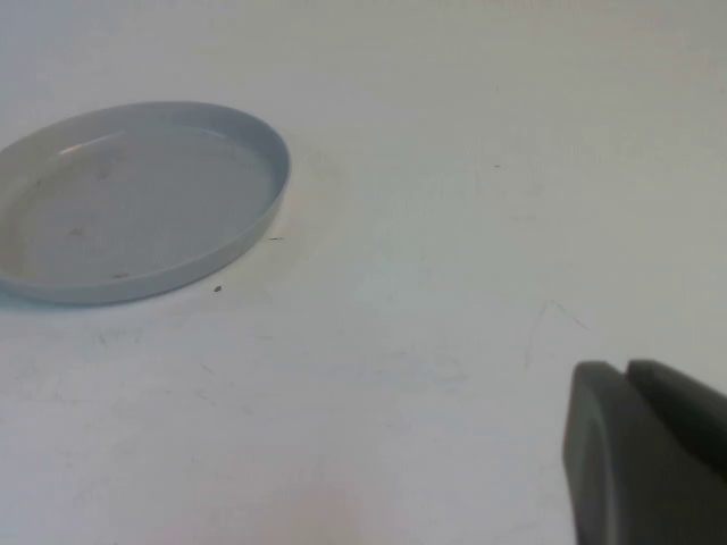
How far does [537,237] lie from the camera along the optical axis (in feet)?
1.17

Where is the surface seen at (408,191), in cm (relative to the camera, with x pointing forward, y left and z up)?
(39.5, -3.2, 5.2)

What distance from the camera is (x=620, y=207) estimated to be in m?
0.38

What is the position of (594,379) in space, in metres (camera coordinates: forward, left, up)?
(0.108, -0.038, -0.016)

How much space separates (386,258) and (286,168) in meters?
0.09

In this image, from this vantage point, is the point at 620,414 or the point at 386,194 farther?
the point at 386,194

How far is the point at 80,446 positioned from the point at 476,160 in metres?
0.27

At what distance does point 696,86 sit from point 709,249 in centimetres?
19.5

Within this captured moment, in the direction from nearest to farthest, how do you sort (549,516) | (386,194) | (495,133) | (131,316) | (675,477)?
(675,477) < (549,516) < (131,316) < (386,194) < (495,133)

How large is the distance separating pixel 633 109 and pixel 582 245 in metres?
0.16

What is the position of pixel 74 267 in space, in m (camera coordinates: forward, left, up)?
(0.350, 0.142, 0.007)

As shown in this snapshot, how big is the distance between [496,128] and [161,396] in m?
0.28

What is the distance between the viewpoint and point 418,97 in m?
0.49

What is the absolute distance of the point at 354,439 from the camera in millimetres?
263

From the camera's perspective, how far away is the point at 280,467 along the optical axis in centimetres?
25.5

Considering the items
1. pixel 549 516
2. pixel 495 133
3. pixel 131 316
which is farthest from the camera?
pixel 495 133

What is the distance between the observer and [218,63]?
21.59 inches

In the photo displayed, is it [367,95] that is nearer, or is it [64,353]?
[64,353]

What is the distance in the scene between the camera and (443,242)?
1.169 feet

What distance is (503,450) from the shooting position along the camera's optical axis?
0.844 feet

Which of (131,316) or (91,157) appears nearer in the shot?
(131,316)

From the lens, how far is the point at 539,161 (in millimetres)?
415

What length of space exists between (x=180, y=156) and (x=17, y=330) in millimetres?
161
